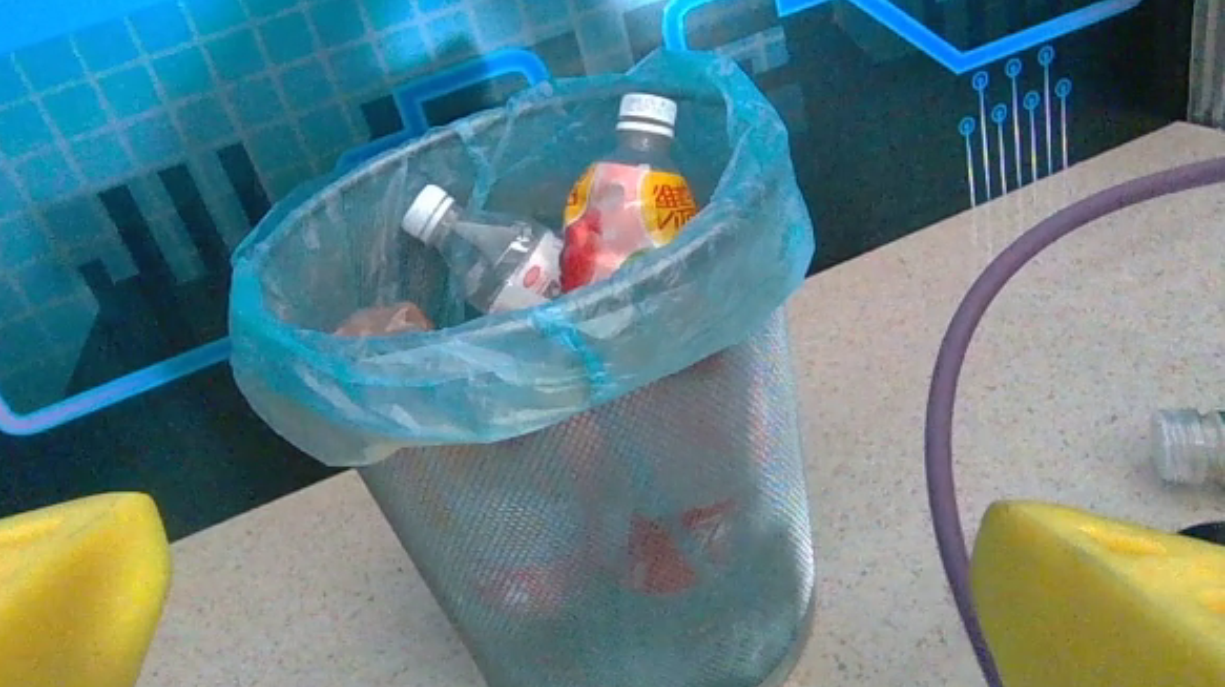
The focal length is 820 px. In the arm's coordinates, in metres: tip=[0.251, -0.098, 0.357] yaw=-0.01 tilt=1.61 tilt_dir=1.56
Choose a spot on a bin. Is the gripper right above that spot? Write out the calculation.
Bin: pixel (595, 561)
Going straight down, the gripper lands: below the image
Gap right in the image ≈ -0.037 m
Gap up in the image ≈ 0.186 m
Image right, in the arm's axes = (cos(yaw), sin(yaw)) = (cos(-0.01), sin(-0.01)) = (1.000, -0.010)
Image up, in the arm's axes = (-sin(yaw), cos(yaw)) = (0.010, 1.000)
Move = gap right × image right + gap up × image up = -0.037 × (1.000, -0.010) + 0.186 × (0.010, 1.000) = (-0.035, 0.186) m
Goal = tip + move = (0.251, -0.098) + (-0.035, 0.186) = (0.216, 0.088) m
Length of the move = √((-0.035)² + 0.186²) = 0.189 m
Lined up (within 0.02 m)? 0.189 ≥ 0.02, so no
